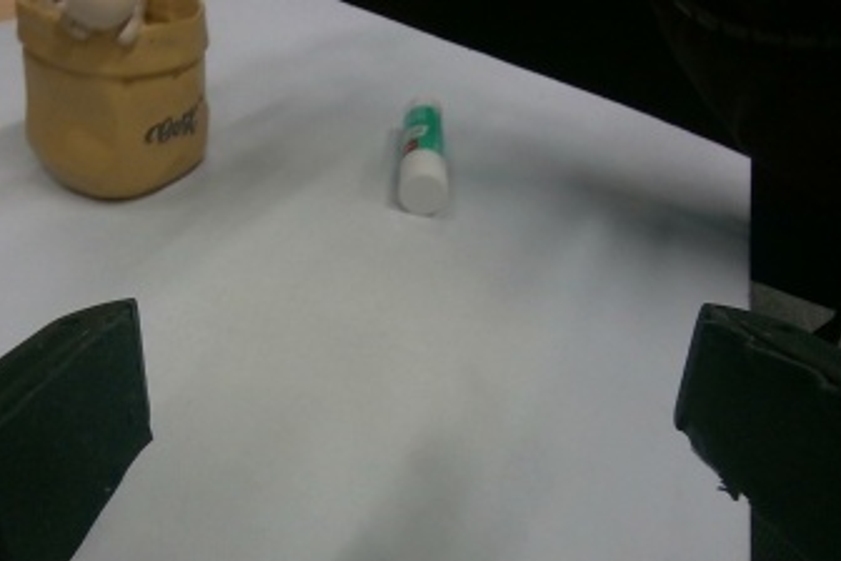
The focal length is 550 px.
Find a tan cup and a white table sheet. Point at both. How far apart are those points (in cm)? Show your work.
Tan cup: at (116, 96), depth ≈ 22.4 cm
White table sheet: at (414, 369), depth ≈ 21.8 cm
Offset across the image ≈ 16.6 cm
Depth offset = 22.4 - 21.8 = 0.6 cm
Total distance = sqrt(offset across the image^2 + depth offset^2) = sqrt(16.6^2 + 0.6^2) = 16.6 cm
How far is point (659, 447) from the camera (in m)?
0.21
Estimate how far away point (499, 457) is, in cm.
19.6
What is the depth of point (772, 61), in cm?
24.8
